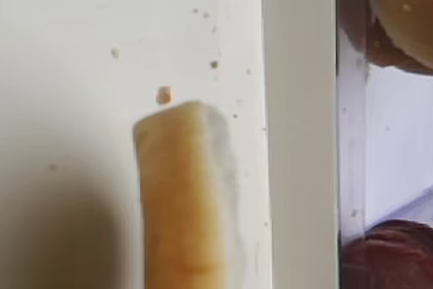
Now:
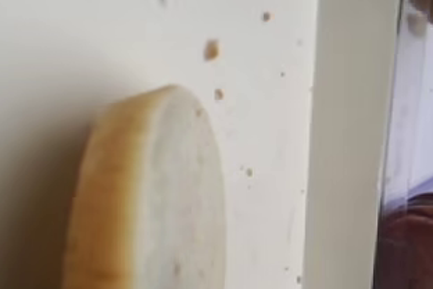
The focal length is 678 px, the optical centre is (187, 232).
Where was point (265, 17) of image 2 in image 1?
[213, 65]
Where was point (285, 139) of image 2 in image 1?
[243, 174]
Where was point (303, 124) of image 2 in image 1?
[260, 160]
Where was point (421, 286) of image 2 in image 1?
out of view
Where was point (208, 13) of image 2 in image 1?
[158, 62]
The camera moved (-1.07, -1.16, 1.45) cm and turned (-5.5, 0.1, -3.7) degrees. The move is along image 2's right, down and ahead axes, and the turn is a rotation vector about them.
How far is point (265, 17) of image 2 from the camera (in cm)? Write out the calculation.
Match in image 1: (213, 65)
Lens distortion: small
With the camera's turn undone = (213, 65) rotated by (5.5, -0.1, 3.7) degrees = (226, -4)
Disparity in x = 226 − 265 = -39 px
Pixels from centre = 226 − 187 = 39 px
Depth = (focal length × move right − pixels from centre × move ahead) / disparity = (678 × (-1.07) − 39 × 1.45) / (-39) = (-725.46 − 56.55) / (-39) = -782.01 / (-39) = 20.1 cm
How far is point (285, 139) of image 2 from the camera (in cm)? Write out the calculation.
Match in image 1: (243, 174)
Lens distortion: small
With the camera's turn undone = (243, 174) rotated by (5.5, -0.1, 3.7) degrees = (248, 112)
Disparity in x = 248 − 285 = -37 px
Pixels from centre = 248 − 187 = 61 px
Depth = (focal length × move right − pixels from centre × move ahead) / disparity = (678 × (-1.07) − 61 × 1.45) / (-37) = (-725.46 − 88.45) / (-37) = -813.91 / (-37) = 22.0 cm
